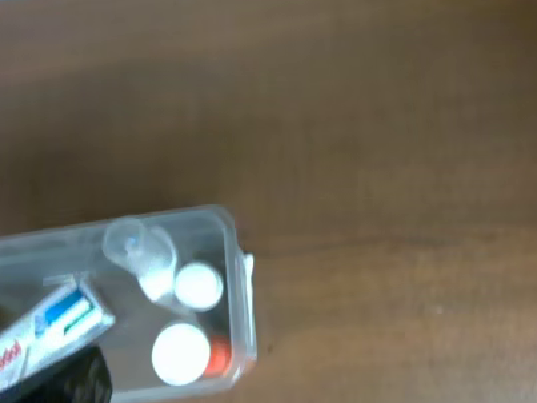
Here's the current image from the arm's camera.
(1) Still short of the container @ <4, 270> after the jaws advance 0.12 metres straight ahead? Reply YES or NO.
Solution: YES
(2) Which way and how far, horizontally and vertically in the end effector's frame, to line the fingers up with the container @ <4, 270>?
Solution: left 0.283 metres, down 0.139 metres
